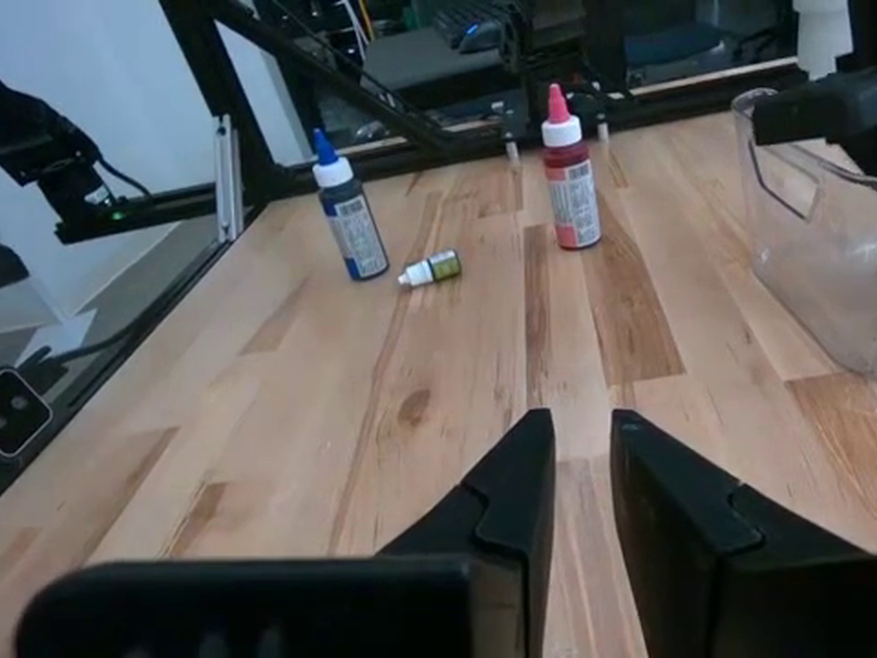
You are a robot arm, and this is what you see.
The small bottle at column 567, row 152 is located 35.0 centimeters from the end effector's fingertips.
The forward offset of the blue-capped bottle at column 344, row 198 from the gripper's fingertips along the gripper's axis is 36.9 centimeters.
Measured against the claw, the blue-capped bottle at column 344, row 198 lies left.
